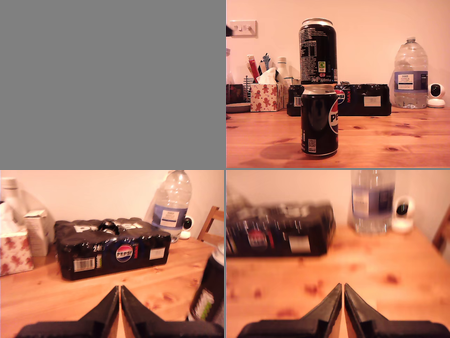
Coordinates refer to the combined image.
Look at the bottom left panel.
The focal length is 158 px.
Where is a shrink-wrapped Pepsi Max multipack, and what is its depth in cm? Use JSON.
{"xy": [112, 249], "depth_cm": 48.8}
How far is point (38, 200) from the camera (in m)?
0.608
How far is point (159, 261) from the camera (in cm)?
58.9
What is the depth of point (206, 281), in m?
0.205
